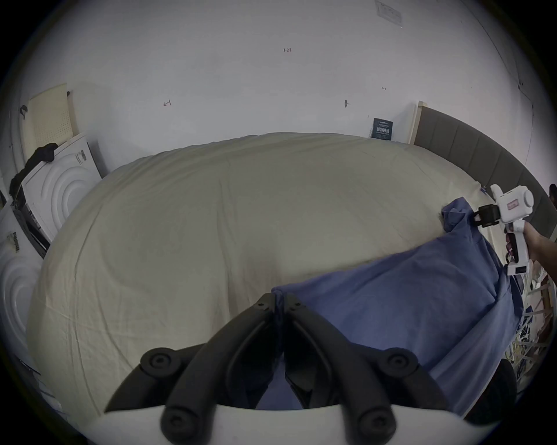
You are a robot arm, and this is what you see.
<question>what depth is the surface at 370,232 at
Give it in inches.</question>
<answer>It's roughly 10.0 inches from the lens.</answer>
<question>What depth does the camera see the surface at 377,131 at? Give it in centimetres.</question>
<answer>About 84.7 centimetres from the camera.</answer>
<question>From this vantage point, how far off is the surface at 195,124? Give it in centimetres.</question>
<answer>69.6 centimetres or so.</answer>
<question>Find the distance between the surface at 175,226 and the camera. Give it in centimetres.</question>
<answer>About 26.9 centimetres from the camera.</answer>
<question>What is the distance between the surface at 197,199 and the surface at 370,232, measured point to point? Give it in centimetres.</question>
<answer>My estimate is 34.8 centimetres.</answer>
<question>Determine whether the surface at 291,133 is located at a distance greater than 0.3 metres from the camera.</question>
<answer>Yes.</answer>
